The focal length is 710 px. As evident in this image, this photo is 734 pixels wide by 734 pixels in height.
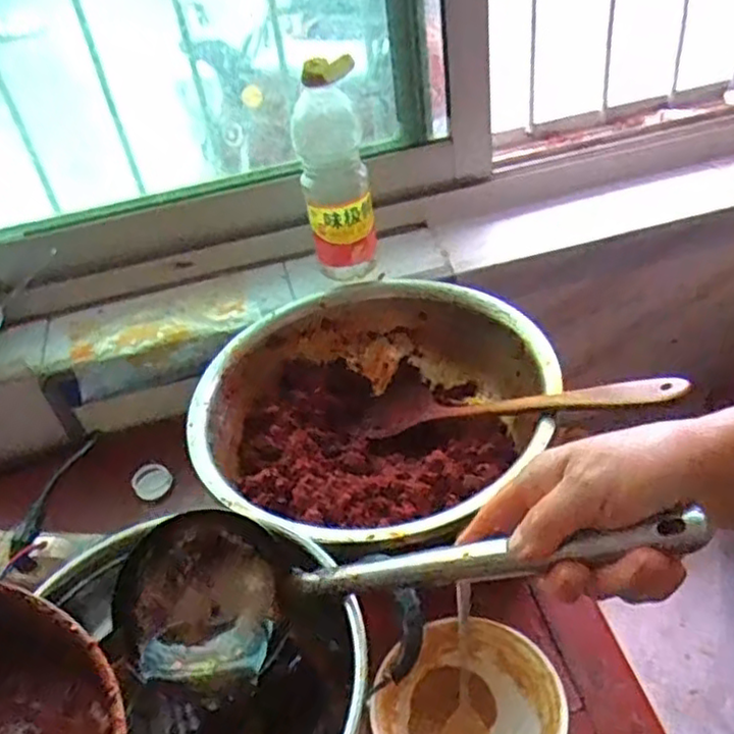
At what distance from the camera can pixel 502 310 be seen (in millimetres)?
764

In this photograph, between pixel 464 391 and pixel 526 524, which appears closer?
pixel 526 524

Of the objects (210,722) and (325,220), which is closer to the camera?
(210,722)

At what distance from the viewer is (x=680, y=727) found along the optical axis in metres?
0.748

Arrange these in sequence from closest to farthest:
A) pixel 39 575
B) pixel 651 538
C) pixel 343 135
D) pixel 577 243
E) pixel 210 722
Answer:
pixel 651 538 → pixel 210 722 → pixel 39 575 → pixel 343 135 → pixel 577 243

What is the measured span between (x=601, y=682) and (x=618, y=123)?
870 mm

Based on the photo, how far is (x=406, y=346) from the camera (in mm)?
858

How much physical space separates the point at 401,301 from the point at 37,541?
1.493 feet

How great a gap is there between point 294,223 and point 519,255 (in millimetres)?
285

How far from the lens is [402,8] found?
0.889 m

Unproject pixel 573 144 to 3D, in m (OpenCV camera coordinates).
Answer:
(0.300, -0.324, 1.036)

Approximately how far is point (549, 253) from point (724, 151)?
0.350m

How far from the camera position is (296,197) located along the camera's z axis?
0.871m

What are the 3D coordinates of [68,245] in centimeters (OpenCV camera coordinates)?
(-35.9, -14.7, 85.8)

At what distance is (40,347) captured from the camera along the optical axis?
862 mm

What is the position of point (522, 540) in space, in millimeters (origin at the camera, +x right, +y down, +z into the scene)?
(80, 90, 367)

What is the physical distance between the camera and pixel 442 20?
35.75 inches

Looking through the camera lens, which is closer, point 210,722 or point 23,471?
point 210,722

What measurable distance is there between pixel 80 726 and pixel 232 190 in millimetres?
654

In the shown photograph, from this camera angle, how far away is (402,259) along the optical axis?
92.6cm

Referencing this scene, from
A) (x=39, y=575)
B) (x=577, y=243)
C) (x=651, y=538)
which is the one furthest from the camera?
(x=577, y=243)

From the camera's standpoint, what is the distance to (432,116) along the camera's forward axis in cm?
97.2

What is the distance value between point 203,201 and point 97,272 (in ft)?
0.531
